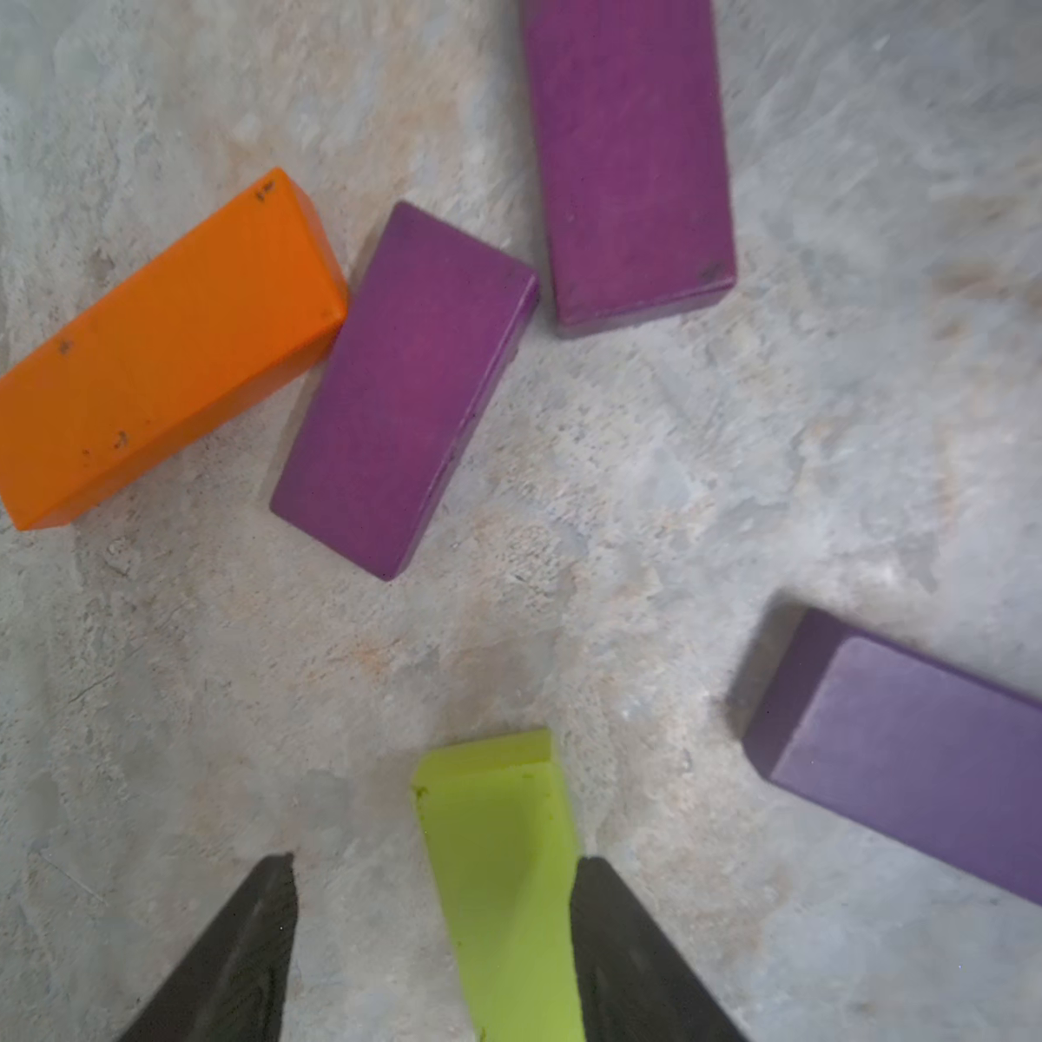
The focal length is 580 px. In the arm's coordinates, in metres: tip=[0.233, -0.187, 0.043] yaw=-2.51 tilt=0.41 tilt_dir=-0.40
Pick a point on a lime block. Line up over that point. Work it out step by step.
Lime block: at (491, 812)
Going straight down, the gripper lands at: (457, 814)
Gap right in the picture ≈ 0.007 m
Gap up in the picture ≈ 0.001 m
Picture right, in the arm's axes = (cos(yaw), sin(yaw)) = (cos(-2.51), sin(-2.51)) = (-0.807, -0.590)
Picture up, in the arm's axes = (-sin(yaw), cos(yaw)) = (0.590, -0.807)
Move = gap right * picture right + gap up * picture up = 0.007 * (-0.807, -0.590) + 0.001 * (0.590, -0.807) = (-0.005, -0.005) m
Target = tip + move = (0.233, -0.187) + (-0.005, -0.005) = (0.228, -0.192) m
Length of the move = sqrt((-0.005)^2 + (-0.005)^2) = 0.007 m
Lined up before the move (within 0.02 m)? 0.007 < 0.02, so yes
